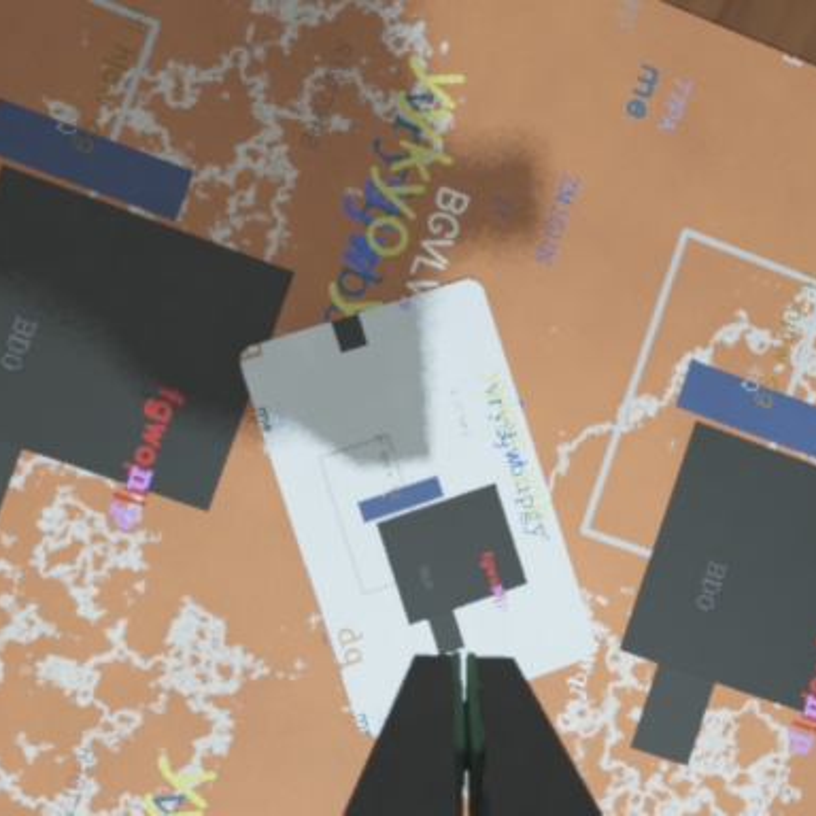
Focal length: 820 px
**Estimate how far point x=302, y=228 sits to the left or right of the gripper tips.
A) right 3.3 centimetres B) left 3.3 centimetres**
B

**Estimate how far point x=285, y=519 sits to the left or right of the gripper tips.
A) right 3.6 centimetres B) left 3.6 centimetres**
B

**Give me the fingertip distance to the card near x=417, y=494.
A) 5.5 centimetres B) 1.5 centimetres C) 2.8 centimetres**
A

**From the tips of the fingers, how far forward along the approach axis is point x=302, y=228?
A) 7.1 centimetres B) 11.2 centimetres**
A

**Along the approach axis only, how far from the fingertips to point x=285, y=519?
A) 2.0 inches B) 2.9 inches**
A

